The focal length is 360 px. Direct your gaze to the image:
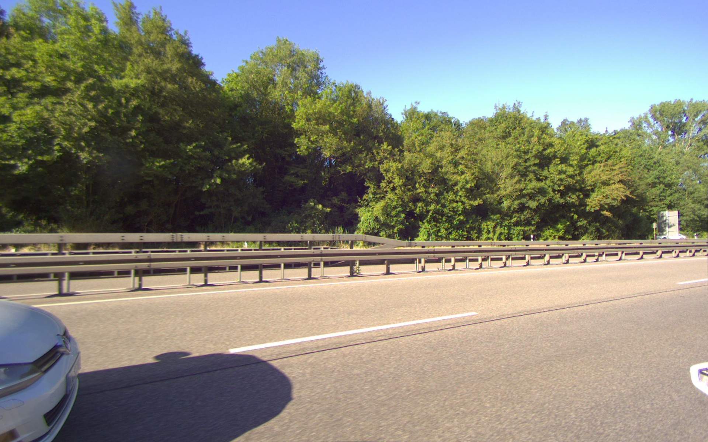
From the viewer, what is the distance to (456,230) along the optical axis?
115 feet

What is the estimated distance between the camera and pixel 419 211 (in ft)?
123

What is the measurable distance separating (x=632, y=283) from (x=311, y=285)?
27.4 ft

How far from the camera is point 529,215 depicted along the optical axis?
40.4 metres

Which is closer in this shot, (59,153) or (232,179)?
(59,153)

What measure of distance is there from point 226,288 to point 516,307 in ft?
18.9

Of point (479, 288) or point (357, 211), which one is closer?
point (479, 288)

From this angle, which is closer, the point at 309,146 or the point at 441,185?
the point at 309,146

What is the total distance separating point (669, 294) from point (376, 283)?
6.58 metres

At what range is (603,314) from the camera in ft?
20.6

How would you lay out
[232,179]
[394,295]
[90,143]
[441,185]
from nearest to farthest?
1. [394,295]
2. [90,143]
3. [232,179]
4. [441,185]

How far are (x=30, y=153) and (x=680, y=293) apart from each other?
1043 inches

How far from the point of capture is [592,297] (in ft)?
24.7

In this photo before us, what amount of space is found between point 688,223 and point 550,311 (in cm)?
8719

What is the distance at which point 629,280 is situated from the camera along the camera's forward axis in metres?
10.0

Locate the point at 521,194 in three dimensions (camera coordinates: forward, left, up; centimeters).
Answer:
(3871, -1755, 297)

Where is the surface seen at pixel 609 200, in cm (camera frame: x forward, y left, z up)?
(3991, -2780, 249)

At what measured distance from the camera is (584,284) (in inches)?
363

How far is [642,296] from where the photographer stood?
789 cm

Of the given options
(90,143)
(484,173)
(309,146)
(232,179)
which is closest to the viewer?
(90,143)

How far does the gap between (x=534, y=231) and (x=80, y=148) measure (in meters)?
41.4

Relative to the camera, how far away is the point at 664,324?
18.6 feet

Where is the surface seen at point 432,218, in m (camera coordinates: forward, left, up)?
(33.99, -7.12, 0.45)
